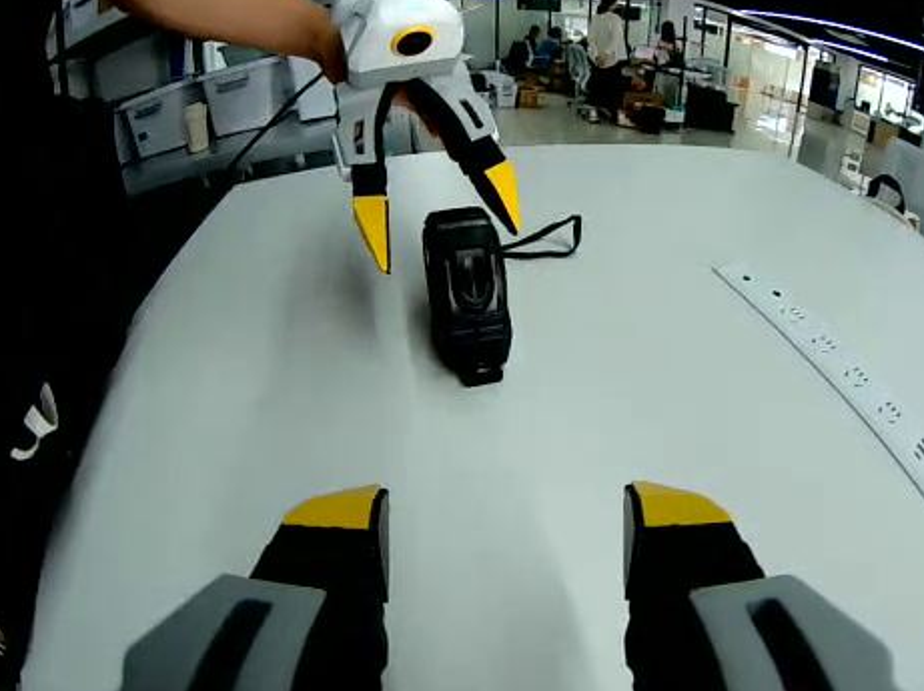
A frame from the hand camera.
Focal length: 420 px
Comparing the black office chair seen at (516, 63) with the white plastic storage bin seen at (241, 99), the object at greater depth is the black office chair.
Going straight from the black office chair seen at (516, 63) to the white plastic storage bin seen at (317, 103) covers 491.2 cm.
